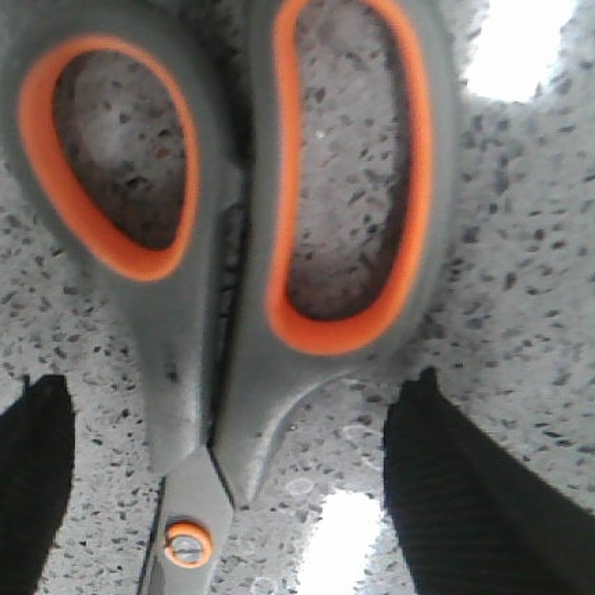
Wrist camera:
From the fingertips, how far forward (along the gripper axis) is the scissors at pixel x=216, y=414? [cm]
1.9

